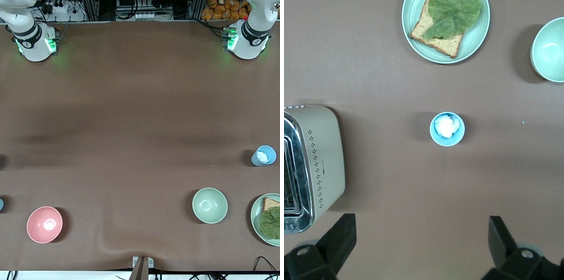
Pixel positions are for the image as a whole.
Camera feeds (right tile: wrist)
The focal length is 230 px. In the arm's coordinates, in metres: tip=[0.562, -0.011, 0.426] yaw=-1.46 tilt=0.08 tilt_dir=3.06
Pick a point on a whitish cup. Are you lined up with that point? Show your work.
Whitish cup: at (447, 129)
Where the gripper would land: (435, 139)
Offset right in the picture ≈ 0.030 m
Offset up in the picture ≈ 0.030 m
Picture right, in the arm's axes = (cos(yaw), sin(yaw)) = (cos(-1.46), sin(-1.46)) = (0.111, -0.994)
Picture up, in the arm's axes = (-sin(yaw), cos(yaw)) = (0.994, 0.111)
Move = offset right × picture right + offset up × picture up = 0.030 × (0.111, -0.994) + 0.030 × (0.994, 0.111) = (0.033, -0.026) m
New position = tip + move = (0.562, -0.011) + (0.033, -0.026) = (0.595, -0.037) m
Length of the move = √(0.033² + (-0.026)²) = 0.042 m
Lined up (within 0.02 m)? 0.042 ≥ 0.02, so no
